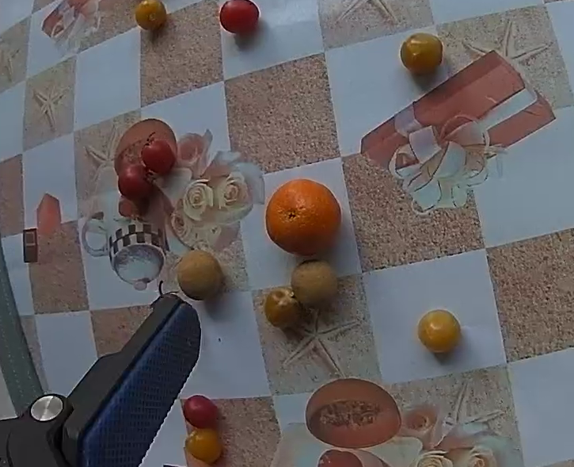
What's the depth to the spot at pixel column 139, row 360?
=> approx. 9.6 centimeters
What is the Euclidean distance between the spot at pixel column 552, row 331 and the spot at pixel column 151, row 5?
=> approx. 31.7 centimeters
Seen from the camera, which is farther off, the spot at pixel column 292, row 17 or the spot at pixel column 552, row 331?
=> the spot at pixel column 292, row 17
